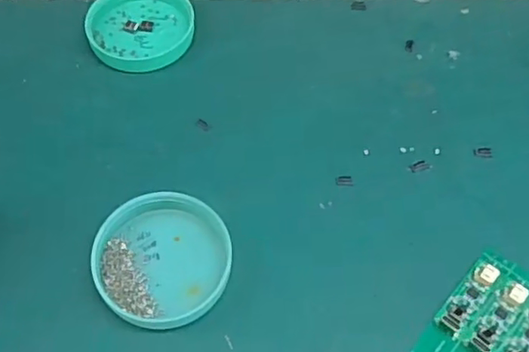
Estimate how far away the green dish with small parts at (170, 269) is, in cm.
28.2
